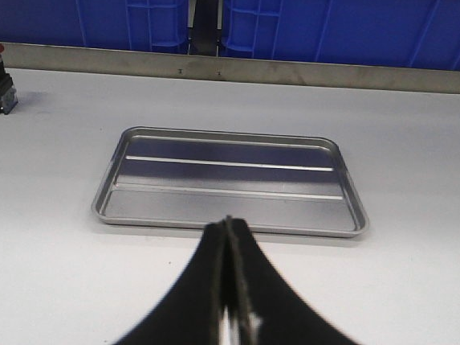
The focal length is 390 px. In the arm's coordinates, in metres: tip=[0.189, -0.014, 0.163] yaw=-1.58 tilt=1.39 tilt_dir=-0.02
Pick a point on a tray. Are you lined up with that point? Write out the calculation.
Tray: pixel (170, 178)
Where the gripper would land if lowered vertically: below the picture
Error right in the picture ≈ -0.042 m
Error up in the picture ≈ 0.229 m
Picture right, in the arm's axes = (cos(yaw), sin(yaw)) = (cos(-1.58), sin(-1.58)) = (-0.009, -1.000)
Picture up, in the arm's axes = (-sin(yaw), cos(yaw)) = (1.000, -0.009)
Move = error right * picture right + error up * picture up = -0.042 * (-0.009, -1.000) + 0.229 * (1.000, -0.009) = (0.229, 0.040) m
Target = tip + move = (0.189, -0.014) + (0.229, 0.040) = (0.418, 0.026) m
Distance to move = sqrt(0.229^2 + 0.040^2) = 0.232 m
Lined up (within 0.02 m)? 0.232 >= 0.02, so no
